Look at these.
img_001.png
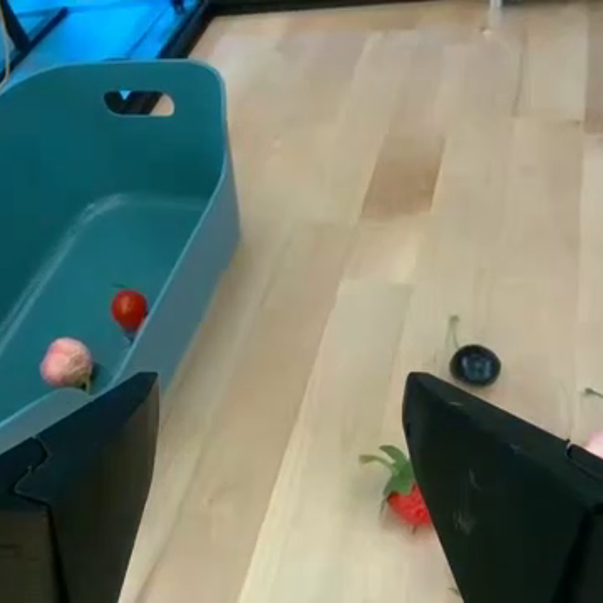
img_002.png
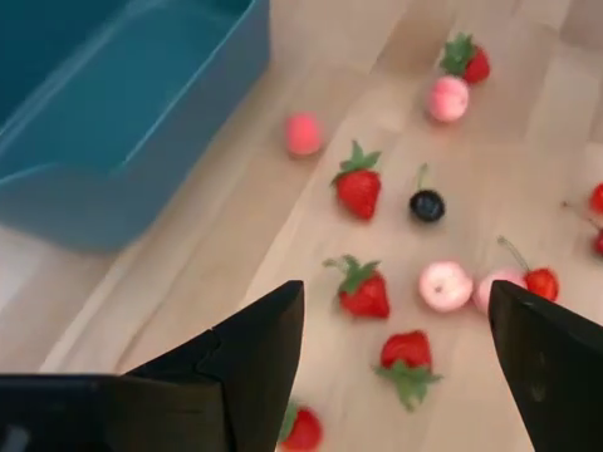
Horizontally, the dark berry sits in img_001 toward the right.
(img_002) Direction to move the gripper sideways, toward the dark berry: right.
